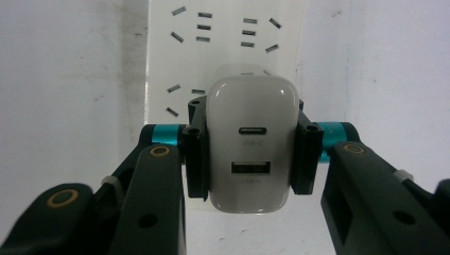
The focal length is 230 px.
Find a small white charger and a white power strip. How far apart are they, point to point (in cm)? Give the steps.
Small white charger: at (252, 103), depth ≈ 7.9 cm
White power strip: at (210, 34), depth ≈ 12.9 cm
Gap in the image plane ≈ 4.7 cm
Depth gap = 12.9 - 7.9 = 5.0 cm
Straight-line distance = sqrt(gap in the image plane^2 + depth gap^2) = sqrt(4.7^2 + 5.0^2) = 6.9 cm
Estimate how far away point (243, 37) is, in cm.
13.0
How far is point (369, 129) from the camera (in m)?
0.18
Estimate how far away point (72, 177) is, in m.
0.17
